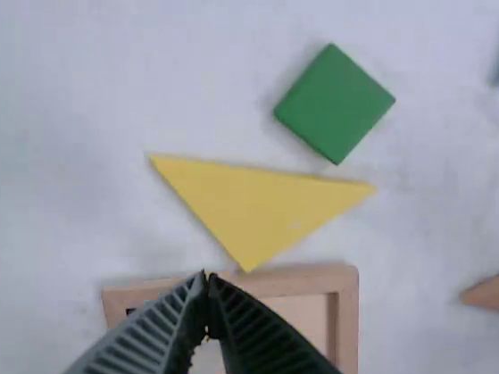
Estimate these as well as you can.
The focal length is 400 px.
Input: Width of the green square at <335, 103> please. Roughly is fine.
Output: 3 cm
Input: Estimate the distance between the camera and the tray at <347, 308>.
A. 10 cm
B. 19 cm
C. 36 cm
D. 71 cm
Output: B
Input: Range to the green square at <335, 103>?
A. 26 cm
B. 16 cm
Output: B
